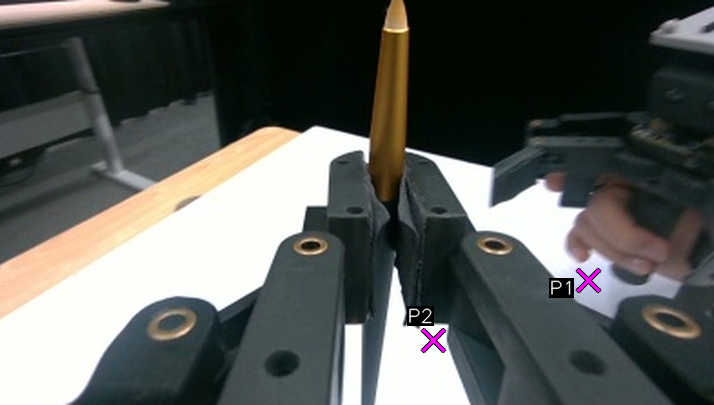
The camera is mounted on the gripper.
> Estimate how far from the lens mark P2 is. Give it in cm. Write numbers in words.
thirty-one centimetres
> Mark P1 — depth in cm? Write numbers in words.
thirty-seven centimetres
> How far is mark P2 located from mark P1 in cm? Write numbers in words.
seventeen centimetres
